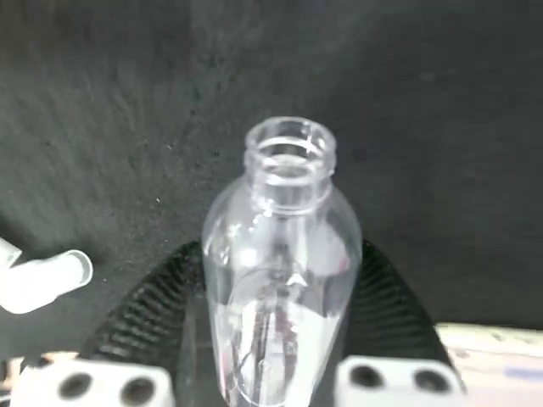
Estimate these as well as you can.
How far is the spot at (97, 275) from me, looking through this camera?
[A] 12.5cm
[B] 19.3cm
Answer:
B
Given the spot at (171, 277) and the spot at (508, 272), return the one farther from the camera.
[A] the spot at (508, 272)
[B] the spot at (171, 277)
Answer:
A
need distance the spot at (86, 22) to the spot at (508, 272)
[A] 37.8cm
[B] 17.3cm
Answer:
B
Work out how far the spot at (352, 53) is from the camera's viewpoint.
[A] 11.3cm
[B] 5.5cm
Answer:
A
